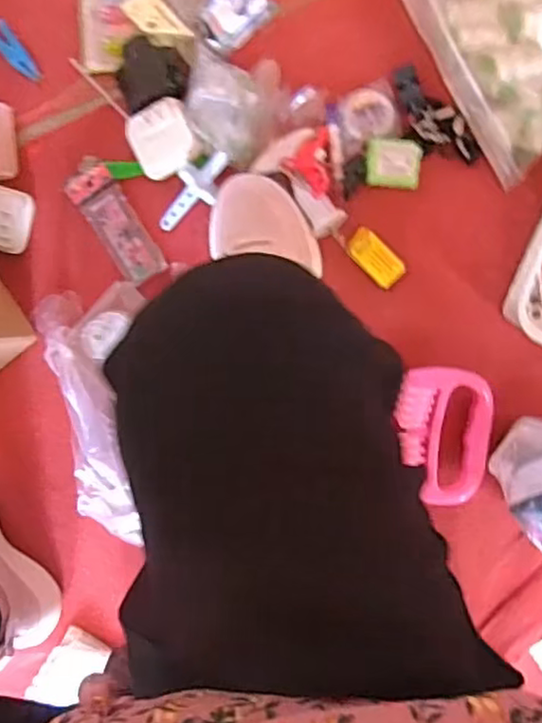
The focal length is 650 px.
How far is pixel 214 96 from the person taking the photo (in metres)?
0.646

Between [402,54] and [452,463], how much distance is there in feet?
1.303

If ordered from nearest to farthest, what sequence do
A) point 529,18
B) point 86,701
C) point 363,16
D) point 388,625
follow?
1. point 86,701
2. point 388,625
3. point 529,18
4. point 363,16

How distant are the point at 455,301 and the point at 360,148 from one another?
0.178 m

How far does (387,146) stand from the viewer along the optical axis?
64.8cm

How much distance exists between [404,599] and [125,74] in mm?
570

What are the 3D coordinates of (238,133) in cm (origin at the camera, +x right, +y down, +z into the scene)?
(-3.4, -22.2, 65.5)

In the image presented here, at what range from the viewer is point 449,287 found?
0.678 m

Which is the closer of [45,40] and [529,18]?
[529,18]

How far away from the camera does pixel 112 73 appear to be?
26.11 inches

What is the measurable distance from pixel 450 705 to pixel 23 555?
564 mm

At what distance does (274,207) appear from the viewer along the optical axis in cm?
63.5

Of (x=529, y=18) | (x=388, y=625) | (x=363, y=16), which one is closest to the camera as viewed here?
(x=388, y=625)

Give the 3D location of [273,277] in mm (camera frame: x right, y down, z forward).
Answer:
(0, -36, 285)

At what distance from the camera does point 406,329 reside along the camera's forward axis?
2.235 ft

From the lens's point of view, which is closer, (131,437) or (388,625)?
(131,437)

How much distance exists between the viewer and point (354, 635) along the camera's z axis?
0.296 metres

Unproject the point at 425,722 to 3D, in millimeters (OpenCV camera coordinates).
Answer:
(54, 126, 222)

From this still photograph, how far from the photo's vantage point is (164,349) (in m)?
0.270

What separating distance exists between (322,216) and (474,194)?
0.149 m

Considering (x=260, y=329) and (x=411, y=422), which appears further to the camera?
(x=411, y=422)

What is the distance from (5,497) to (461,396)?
49.6 centimetres

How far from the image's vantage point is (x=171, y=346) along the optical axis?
10.72 inches
